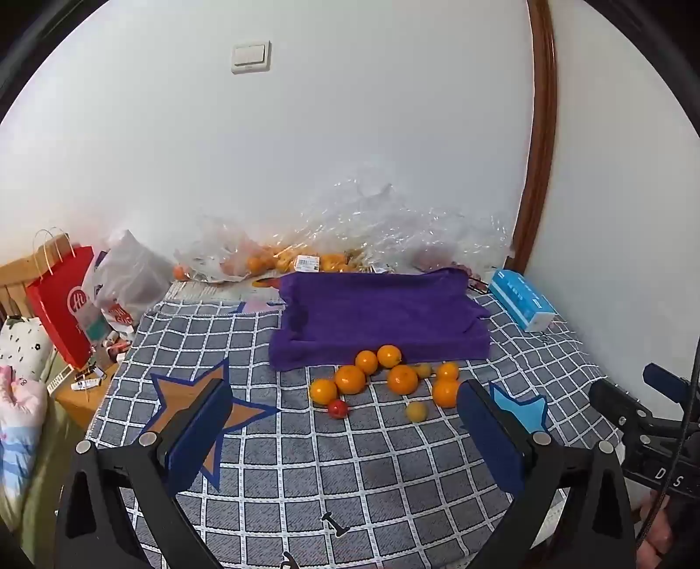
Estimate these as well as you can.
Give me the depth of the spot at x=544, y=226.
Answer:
61.9 centimeters
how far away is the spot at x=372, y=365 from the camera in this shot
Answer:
35.6 centimeters
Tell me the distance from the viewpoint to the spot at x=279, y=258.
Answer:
59.7 centimeters
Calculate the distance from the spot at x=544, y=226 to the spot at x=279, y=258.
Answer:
75.8 centimeters
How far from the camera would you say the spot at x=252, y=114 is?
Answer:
46.4 centimeters
